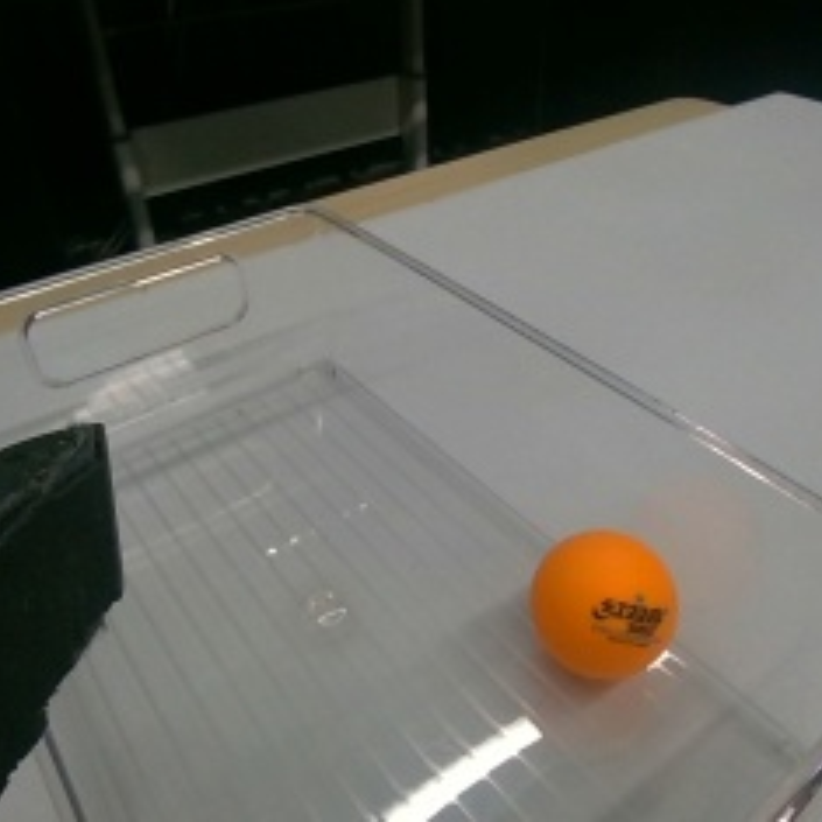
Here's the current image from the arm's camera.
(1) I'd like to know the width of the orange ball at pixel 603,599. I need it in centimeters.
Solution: 3.8cm
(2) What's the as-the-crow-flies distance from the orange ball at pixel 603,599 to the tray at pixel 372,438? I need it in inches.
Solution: It's about 5.5in.
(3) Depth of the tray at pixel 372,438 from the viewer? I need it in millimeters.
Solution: That's 314mm.
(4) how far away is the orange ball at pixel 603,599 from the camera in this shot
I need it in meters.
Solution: That's 0.197m.
